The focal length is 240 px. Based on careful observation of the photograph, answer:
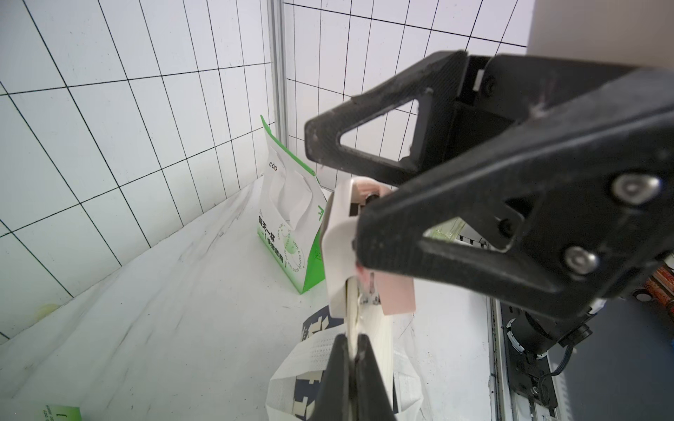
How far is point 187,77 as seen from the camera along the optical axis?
1.587ft

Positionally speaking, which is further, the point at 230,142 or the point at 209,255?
the point at 230,142

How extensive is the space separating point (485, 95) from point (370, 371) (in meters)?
0.12

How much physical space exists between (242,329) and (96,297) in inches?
10.23

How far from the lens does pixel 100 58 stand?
1.183ft

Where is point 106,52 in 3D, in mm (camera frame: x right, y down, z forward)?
(-373, -229, 365)

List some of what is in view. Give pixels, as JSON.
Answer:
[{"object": "receipt", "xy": [379, 342]}, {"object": "white-and-pink stapler", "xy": [337, 233]}]

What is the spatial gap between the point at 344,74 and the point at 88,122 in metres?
0.53

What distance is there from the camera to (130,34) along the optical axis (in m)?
0.38

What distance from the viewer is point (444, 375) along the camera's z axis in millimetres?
397

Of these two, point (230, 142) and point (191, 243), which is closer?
point (191, 243)

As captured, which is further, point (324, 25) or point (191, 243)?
point (324, 25)

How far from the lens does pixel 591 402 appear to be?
39.7 cm

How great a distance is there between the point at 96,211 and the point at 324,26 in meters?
0.61

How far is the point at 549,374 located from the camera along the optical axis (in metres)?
0.41

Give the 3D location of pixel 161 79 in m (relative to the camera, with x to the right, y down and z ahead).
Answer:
(-0.351, -0.233, 0.443)

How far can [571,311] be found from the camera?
0.08 metres

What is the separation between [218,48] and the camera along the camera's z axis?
524 millimetres
